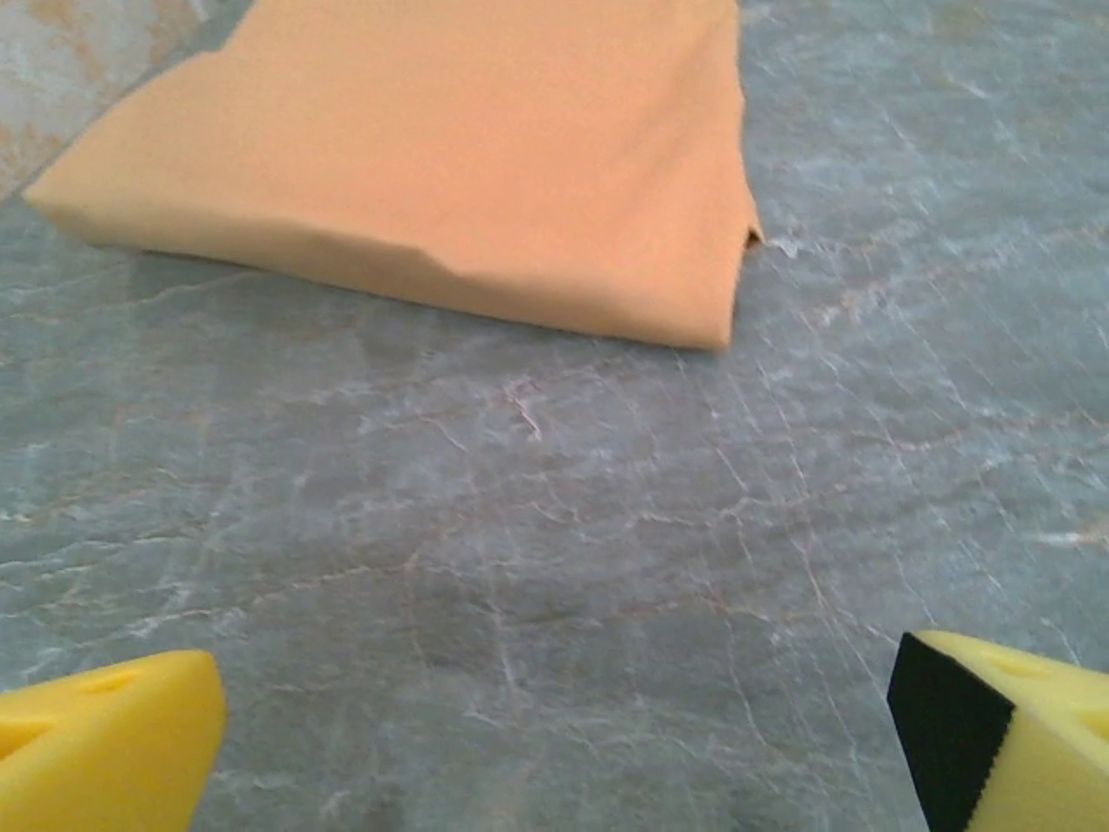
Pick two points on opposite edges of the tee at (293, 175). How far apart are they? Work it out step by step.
Real size ≈ 21.0 cm
Edge pixels: (44, 175), (745, 175)
Size in the image = 745 - 44 = 701 px
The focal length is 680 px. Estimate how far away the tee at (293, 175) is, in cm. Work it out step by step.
Distance from the camera = focal length × real size / size in the image = 680 × 21.0 / 701 = 20.4 cm
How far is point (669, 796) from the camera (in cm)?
13.4
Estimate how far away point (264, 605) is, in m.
0.16
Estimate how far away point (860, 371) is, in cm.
19.6
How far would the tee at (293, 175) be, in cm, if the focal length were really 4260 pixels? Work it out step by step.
Distance from the camera = focal length × real size / size in the image = 4260 × 21.0 / 701 = 127.6 cm
